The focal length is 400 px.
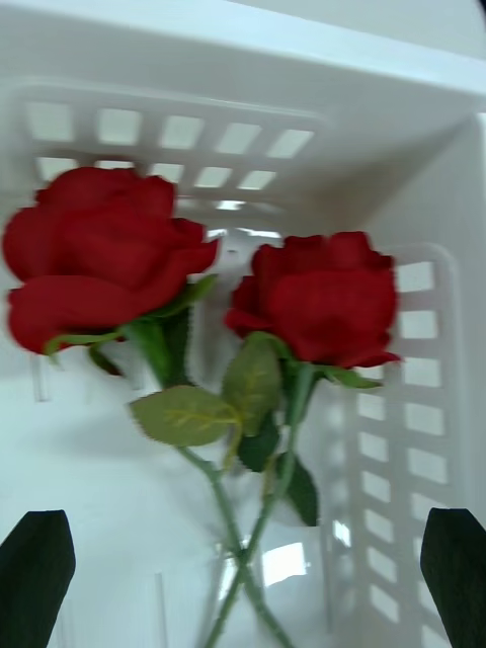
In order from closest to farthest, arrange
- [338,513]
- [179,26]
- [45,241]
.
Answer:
[179,26] → [45,241] → [338,513]

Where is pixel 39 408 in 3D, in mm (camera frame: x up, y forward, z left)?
(-41, 197, 99)

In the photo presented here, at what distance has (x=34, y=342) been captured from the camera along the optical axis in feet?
0.51

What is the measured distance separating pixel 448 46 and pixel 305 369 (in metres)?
0.29

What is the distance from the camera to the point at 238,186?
0.697ft

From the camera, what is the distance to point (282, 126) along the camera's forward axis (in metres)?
0.16

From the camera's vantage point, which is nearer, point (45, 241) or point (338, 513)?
point (45, 241)

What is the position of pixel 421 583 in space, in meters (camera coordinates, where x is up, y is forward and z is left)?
(-0.139, 0.212, -0.099)

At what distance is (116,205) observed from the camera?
137 millimetres

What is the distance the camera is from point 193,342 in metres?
0.23

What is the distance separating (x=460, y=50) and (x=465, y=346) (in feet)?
0.88

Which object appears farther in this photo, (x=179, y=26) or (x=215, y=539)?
(x=215, y=539)

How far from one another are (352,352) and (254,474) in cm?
10.4

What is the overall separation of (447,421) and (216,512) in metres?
0.13

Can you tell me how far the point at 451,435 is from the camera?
0.629 ft

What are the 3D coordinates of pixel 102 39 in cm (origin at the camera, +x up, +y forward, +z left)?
(8.0, 11.1, 3.8)

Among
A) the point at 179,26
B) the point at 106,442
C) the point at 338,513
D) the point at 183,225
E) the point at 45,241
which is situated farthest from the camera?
the point at 338,513

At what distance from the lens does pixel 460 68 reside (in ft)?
0.50

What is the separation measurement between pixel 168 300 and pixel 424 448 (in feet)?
0.49

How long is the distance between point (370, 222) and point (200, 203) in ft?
0.31

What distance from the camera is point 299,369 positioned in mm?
196

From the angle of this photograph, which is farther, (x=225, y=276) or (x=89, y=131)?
(x=225, y=276)

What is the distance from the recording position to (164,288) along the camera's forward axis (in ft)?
0.53
